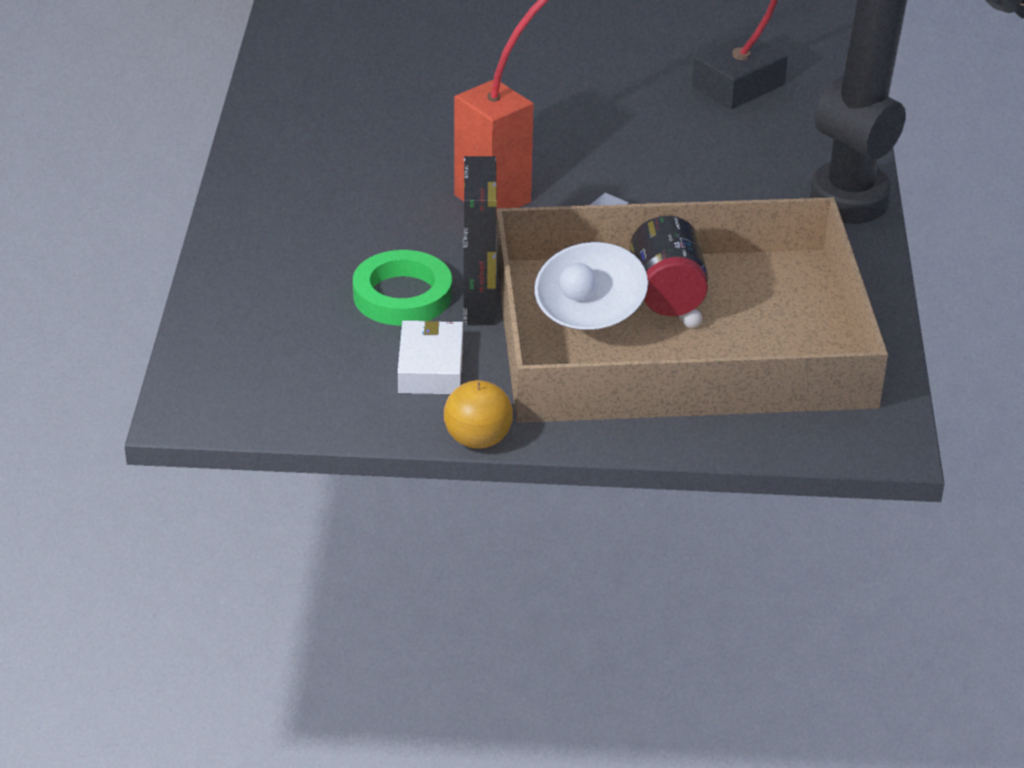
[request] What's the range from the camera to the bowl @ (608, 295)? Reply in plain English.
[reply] The bowl @ (608, 295) sits 2.48 meters from the camera.
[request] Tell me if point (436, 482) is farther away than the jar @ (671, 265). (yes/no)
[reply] Yes.
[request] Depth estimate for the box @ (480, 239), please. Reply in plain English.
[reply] The distance from the camera to the box @ (480, 239) comes out to 2.43 meters.
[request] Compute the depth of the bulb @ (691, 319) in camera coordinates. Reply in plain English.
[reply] Along the camera's viewing axis, the bulb @ (691, 319) is 2.49 meters out.
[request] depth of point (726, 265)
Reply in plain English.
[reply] The distance between the lens and point (726, 265) is 2.60 meters.
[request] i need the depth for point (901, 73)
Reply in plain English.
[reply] From the lens, point (901, 73) is about 4.62 meters away.
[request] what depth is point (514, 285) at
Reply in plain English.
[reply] Seen from the camera, point (514, 285) lies at a depth of 2.56 meters.
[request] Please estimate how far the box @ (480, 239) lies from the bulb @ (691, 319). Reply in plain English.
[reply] The vector from the box @ (480, 239) to the bulb @ (691, 319) has a length of 0.26 meters.
